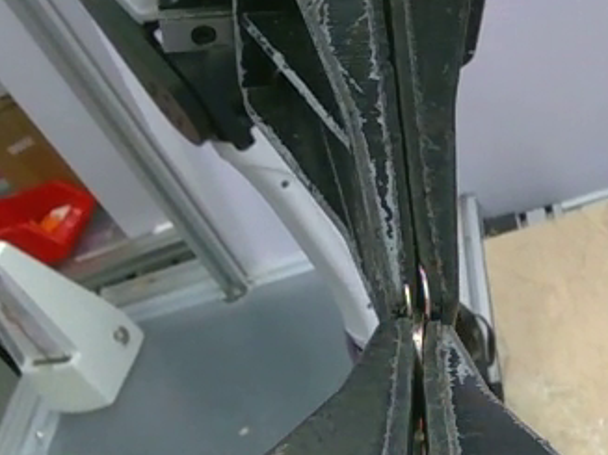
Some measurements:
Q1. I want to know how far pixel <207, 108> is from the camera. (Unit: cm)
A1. 49.1 cm

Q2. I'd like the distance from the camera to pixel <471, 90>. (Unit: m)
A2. 0.819 m

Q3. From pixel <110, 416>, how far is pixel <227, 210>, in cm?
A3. 25.6 cm

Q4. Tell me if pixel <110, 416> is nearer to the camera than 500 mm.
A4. no

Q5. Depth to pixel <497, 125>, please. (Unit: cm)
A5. 84.1 cm

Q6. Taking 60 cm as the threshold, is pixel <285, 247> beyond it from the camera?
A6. yes

